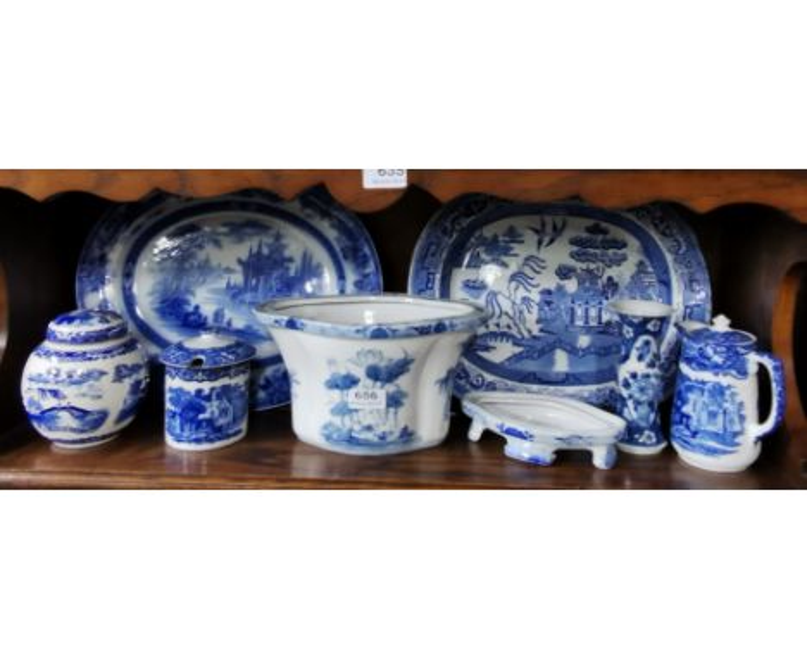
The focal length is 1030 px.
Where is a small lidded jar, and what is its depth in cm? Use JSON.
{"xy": [85, 380], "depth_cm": 110.6}
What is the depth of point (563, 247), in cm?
125.4
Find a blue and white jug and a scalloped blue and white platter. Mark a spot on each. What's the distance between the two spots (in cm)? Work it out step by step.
Blue and white jug: at (723, 397), depth ~ 108.7 cm
Scalloped blue and white platter: at (225, 266), depth ~ 127.6 cm
Difference across the image ~ 58.1 cm
Depth difference = 127.6 - 108.7 = 18.9 cm
Straight-line distance = sqrt(difference across the image**2 + depth difference**2) = sqrt(58.1**2 + 18.9**2) = 61.1 cm
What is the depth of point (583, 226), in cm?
125.0
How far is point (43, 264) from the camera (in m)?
1.21
